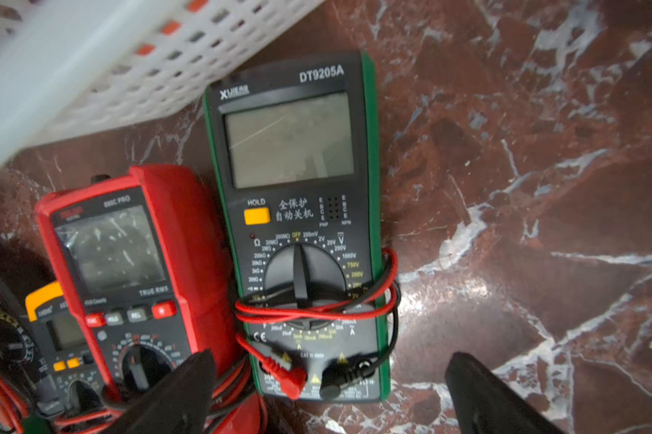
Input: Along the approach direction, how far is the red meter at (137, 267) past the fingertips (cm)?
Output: 4.2
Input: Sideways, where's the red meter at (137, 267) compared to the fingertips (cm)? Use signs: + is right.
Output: -10.0
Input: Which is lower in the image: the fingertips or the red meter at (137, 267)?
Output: the fingertips
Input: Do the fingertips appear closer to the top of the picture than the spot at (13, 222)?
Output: no
